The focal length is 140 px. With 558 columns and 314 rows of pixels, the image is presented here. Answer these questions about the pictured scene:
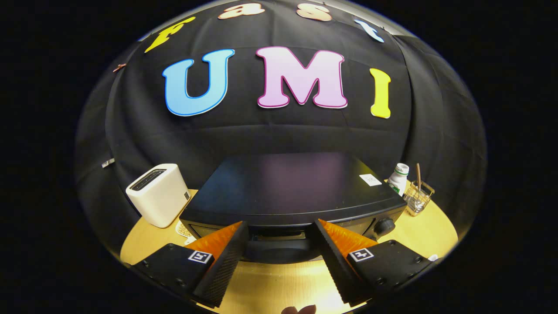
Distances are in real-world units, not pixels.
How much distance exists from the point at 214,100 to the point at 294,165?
44.1 cm

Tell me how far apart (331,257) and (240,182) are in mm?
183

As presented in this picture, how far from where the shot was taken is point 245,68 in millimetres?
421

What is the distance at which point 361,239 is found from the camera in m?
0.086

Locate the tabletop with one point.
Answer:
(279, 283)

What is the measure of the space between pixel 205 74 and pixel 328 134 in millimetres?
595

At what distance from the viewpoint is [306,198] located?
0.592 ft

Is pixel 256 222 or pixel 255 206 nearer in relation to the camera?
pixel 256 222

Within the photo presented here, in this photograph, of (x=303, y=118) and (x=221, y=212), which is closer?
(x=221, y=212)

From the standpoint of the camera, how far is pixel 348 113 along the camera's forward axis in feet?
1.809

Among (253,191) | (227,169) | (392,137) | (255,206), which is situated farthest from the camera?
(392,137)

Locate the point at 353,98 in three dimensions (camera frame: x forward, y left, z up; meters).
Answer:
(0.527, -0.315, 0.330)

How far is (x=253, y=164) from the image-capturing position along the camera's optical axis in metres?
0.282

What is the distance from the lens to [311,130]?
0.563 metres

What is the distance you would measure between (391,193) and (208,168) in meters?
0.637

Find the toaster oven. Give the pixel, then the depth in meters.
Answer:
(291,192), 0.194 meters

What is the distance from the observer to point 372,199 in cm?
16.7

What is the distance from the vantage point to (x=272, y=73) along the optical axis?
0.445 meters

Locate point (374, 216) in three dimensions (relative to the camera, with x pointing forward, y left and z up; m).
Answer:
(0.144, -0.117, -0.079)
